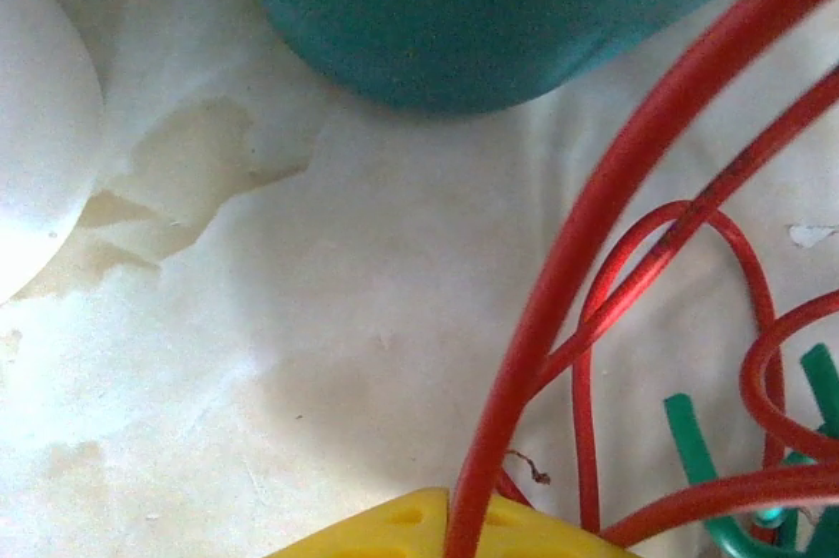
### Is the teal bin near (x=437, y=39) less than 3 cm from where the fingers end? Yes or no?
no

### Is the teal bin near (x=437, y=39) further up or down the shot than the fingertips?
up

